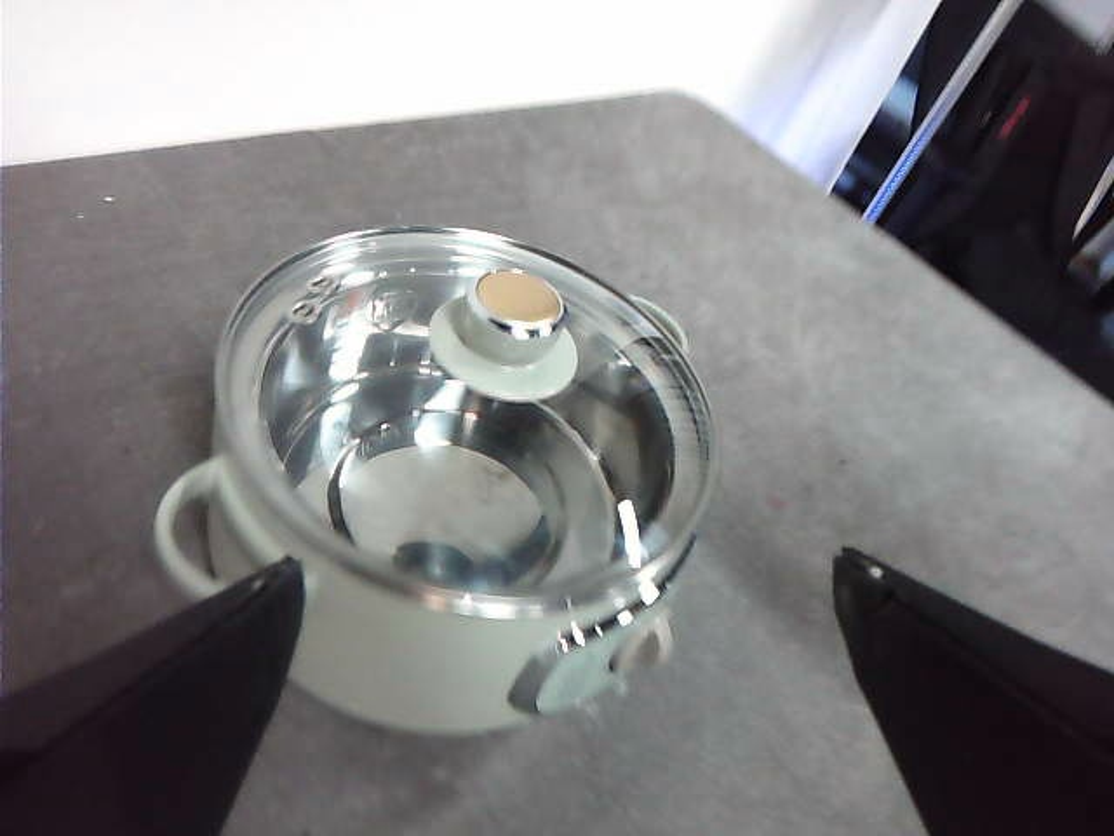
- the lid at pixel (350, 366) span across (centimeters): 23.5
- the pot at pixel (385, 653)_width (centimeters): 21.8
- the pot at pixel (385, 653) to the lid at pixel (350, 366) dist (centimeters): 16.5
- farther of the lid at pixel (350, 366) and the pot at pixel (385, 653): lid
